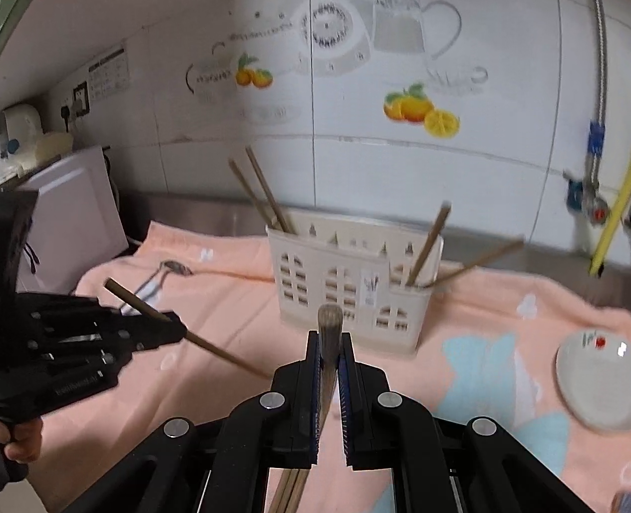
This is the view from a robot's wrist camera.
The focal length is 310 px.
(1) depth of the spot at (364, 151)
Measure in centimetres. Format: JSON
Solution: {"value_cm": 40.2}
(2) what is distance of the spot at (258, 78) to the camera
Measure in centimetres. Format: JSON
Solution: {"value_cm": 39.6}
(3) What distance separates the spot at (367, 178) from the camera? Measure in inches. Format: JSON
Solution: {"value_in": 16.6}
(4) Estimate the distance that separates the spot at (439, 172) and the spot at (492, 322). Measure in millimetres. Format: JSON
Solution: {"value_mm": 229}
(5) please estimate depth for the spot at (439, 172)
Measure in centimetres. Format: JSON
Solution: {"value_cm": 37.5}
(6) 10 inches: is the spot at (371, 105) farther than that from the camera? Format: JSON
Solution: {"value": true}
